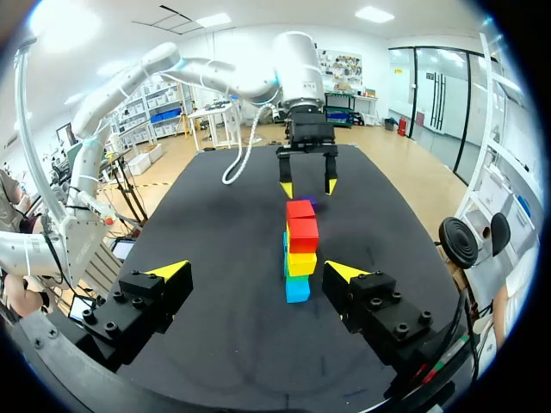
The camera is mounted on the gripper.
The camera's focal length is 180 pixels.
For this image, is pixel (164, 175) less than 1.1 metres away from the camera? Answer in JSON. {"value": false}
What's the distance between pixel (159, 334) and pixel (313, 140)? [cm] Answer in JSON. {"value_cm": 42}
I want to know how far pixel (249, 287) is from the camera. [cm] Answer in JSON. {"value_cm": 26}
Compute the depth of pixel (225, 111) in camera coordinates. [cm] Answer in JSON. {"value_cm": 206}
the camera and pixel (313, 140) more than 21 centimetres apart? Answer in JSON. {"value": true}
